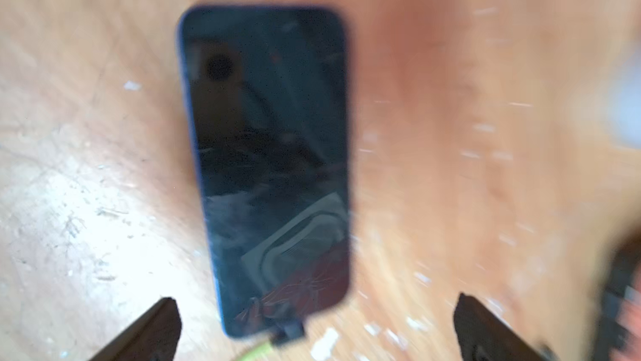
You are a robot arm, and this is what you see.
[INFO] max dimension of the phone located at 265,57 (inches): 6
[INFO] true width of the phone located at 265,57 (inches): 3
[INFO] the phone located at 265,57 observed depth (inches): 5
